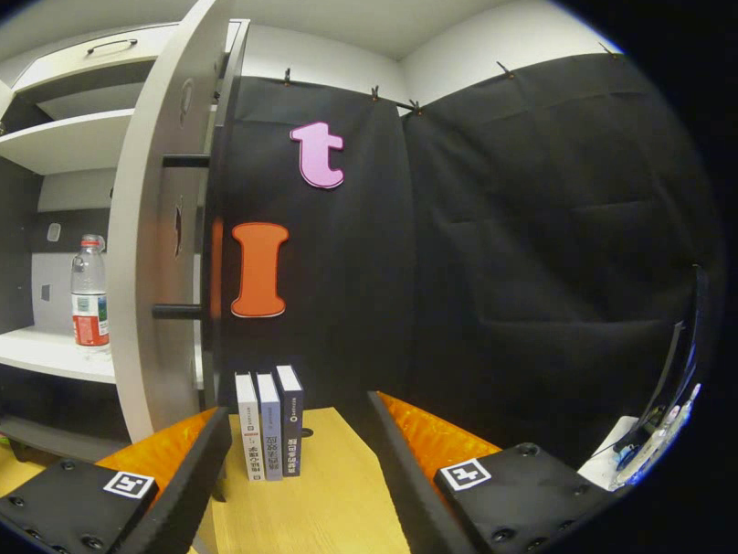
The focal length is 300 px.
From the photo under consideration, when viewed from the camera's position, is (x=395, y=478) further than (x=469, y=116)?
No

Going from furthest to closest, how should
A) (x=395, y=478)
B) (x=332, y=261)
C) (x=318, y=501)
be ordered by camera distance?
(x=332, y=261), (x=318, y=501), (x=395, y=478)

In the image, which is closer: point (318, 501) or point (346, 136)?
point (318, 501)

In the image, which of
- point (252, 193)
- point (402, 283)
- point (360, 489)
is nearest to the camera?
point (360, 489)

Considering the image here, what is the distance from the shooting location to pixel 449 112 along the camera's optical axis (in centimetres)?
101.8

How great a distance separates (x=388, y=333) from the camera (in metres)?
1.083

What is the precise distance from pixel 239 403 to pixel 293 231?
636 mm

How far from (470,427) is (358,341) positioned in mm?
568

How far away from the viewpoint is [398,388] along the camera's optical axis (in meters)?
1.116

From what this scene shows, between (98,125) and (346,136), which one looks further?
(346,136)

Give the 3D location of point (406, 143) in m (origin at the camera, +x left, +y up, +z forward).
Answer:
(-0.208, 0.669, 1.197)

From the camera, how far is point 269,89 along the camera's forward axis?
3.037 ft

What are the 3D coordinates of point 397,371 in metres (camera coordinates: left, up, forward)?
(-0.131, -0.419, 1.109)

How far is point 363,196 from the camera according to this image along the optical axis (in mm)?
1054

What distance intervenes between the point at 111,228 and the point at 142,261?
2.8 centimetres

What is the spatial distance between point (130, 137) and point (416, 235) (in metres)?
1.122

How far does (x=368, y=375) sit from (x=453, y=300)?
0.438 m

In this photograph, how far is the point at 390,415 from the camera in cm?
12.7

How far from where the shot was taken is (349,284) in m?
1.007

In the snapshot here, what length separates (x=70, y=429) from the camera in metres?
0.278

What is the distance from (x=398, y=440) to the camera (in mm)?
104

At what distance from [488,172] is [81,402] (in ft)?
4.793

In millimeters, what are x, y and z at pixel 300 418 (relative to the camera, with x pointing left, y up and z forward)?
(121, -326, 518)
